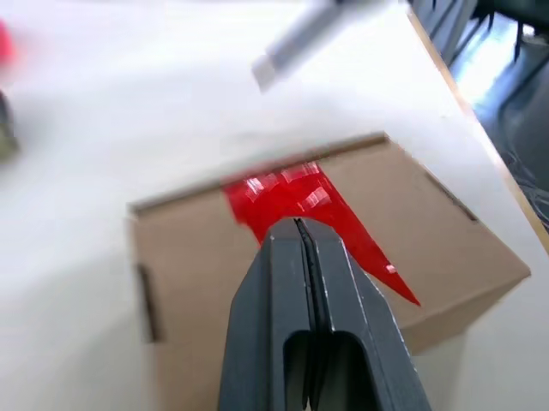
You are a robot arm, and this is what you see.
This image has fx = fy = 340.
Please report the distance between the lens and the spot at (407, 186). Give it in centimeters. Looks like 16.4 cm.
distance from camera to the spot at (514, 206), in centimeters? 24.3 cm.
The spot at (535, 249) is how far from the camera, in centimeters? It's 21.7 cm away.
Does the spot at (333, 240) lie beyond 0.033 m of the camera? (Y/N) Y
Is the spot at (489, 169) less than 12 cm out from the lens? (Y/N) N
